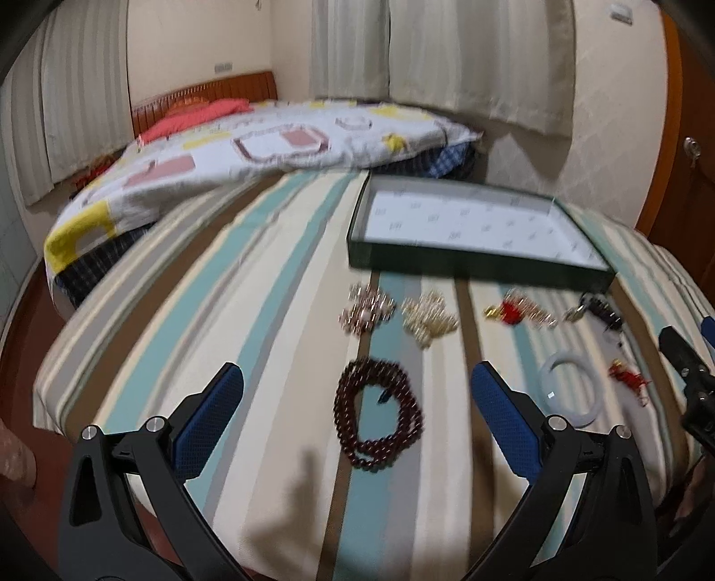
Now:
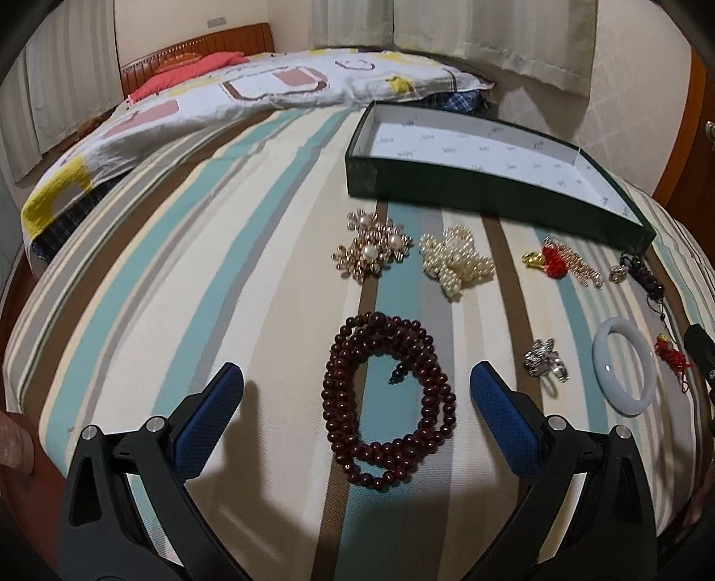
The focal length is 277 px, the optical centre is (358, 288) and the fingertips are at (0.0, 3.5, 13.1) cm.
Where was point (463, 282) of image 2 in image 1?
[432, 334]
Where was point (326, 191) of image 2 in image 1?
[331, 264]
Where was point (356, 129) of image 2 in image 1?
[356, 206]
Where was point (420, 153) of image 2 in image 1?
[407, 225]
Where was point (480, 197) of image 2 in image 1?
[455, 264]
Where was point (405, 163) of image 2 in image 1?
[393, 245]
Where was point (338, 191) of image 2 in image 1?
[341, 263]
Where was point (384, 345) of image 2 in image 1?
[375, 377]
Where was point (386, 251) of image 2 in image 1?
[377, 314]
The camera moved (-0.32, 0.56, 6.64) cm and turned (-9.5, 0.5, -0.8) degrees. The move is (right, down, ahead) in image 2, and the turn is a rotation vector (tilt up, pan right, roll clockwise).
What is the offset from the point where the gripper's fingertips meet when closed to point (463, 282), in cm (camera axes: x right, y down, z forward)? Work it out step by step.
Same point in image 1: (432, 334)
Lens distortion: small
Without the rotation = (432, 334) rotated by (9.5, -0.5, 0.8) degrees = (428, 289)
Shift in x = 428 - 463 = -35 px
Pixels from centre = 428 - 358 = 70 px
Depth = (focal length · move right - pixels from centre · move ahead) / shift = (277 · (-0.32) - 70 · 6.64) / (-35) = (-88.64 - 464.8) / (-35) = -553.44 / (-35) = 15.8 cm
Right of the camera ≈ 6.3 cm
Down from the camera ≈ -0.4 cm
Offset = (right, down, depth) - fingertips = (6.3, -0.4, 15.8) - (0.0, 3.5, 13.1) = (6.3, -3.9, 2.7) cm
Would the fingertips close on that exact spot? no
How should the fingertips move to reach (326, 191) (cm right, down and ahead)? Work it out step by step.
Same point in image 1: (331, 264)
Lens distortion: too large to triangulate
Estimated depth ≈ 21.5 cm
Right of the camera ≈ -2.6 cm
Down from the camera ≈ -8.0 cm
Offset = (right, down, depth) - fingertips = (-2.6, -8.0, 21.5) - (0.0, 3.5, 13.1) = (-2.6, -11.5, 8.4) cm
Would the fingertips close on that exact spot? no
